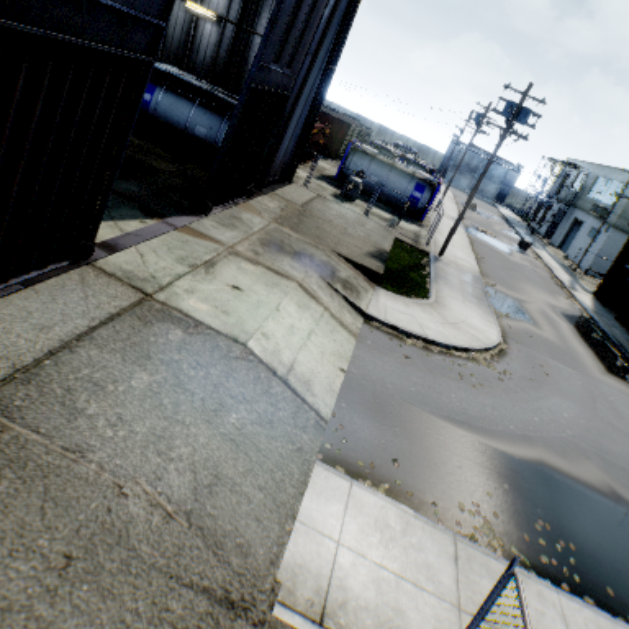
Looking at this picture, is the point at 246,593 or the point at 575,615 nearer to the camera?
the point at 246,593

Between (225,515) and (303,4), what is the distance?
48.5ft

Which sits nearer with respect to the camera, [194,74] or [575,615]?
[575,615]

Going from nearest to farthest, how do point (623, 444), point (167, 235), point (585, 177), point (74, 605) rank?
point (74, 605)
point (167, 235)
point (623, 444)
point (585, 177)

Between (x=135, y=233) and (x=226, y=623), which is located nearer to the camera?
(x=226, y=623)

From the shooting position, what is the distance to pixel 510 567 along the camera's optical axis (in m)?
6.09

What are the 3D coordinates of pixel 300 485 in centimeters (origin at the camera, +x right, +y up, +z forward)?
(-20, -264, 893)

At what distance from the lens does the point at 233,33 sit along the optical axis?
2325cm

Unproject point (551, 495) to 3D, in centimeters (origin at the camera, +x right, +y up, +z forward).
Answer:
(529, -390, 1229)

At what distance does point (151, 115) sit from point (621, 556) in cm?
2235

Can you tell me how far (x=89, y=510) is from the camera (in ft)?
21.2

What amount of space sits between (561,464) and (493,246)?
29420mm

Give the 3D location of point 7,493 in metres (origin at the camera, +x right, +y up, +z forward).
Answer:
(-3.34, -1.88, 6.21)

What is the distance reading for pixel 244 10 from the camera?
22000 millimetres

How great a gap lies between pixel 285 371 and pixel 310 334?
212 centimetres

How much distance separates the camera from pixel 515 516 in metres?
11.0

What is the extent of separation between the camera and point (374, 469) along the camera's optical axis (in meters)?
10.5

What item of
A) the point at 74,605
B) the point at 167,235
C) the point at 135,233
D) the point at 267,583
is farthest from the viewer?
the point at 167,235

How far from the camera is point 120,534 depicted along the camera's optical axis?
6.38 metres

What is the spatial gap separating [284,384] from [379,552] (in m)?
3.64

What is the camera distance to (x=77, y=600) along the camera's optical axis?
563 cm

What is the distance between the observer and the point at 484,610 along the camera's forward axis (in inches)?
247

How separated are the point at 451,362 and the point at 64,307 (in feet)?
36.8
